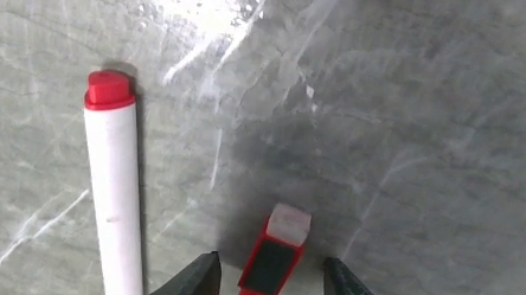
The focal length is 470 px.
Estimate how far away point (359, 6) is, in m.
0.107
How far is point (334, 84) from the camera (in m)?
0.118
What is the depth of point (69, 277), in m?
0.175
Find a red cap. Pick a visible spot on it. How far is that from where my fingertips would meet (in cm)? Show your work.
Where the fingertips would meet: at (271, 266), depth ≈ 14.9 cm
Red cap: at (108, 93), depth ≈ 11.8 cm
Ahead = object depth − fingertip depth = 11.8 − 14.9 = -3.1 cm
Right of the fingertips ≈ -4.1 cm
Down from the fingertips ≈ -4.8 cm
Straight-line distance = √(ahead² + right² + down²) = √((-3.1)² + (-4.1)² + (-4.8)²) = 7.0 cm
